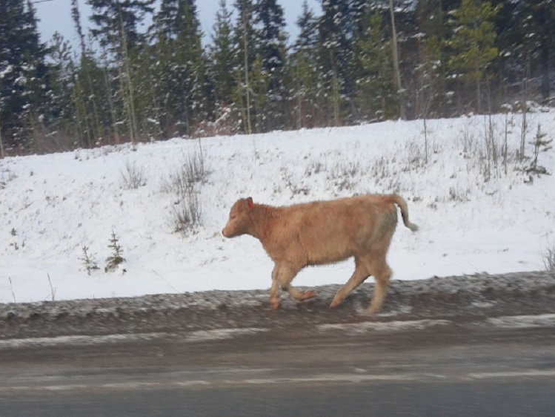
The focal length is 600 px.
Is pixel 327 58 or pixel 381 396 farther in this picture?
pixel 327 58

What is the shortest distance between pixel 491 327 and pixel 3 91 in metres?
44.0

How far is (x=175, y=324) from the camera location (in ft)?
21.3

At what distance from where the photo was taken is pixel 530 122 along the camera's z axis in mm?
19611

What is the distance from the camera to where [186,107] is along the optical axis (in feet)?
149

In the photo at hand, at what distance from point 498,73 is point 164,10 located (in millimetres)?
26248

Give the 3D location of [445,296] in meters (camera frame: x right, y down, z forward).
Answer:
(1.89, 0.98, 6.72)

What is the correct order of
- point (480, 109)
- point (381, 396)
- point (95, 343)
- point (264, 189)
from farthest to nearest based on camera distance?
point (480, 109) > point (264, 189) > point (95, 343) > point (381, 396)

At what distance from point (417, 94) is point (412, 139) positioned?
7.59 m

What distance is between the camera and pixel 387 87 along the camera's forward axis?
116 feet

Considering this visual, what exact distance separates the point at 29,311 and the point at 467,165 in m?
14.0

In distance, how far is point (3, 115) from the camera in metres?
43.2

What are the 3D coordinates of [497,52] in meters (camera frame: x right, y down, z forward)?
(12.82, -9.09, 34.97)

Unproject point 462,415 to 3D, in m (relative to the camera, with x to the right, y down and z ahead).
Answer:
(1.21, 1.35, 3.91)

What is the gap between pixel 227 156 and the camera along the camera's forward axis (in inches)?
814

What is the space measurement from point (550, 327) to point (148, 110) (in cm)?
4140

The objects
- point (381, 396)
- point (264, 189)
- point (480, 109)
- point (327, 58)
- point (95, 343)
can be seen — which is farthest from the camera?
point (327, 58)

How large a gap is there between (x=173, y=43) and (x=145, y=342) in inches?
1695

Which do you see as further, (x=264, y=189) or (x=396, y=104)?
(x=396, y=104)

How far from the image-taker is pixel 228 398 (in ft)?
14.4

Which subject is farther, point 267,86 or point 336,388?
point 267,86

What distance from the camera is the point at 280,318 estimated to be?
21.1 ft

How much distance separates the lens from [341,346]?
17.7 feet
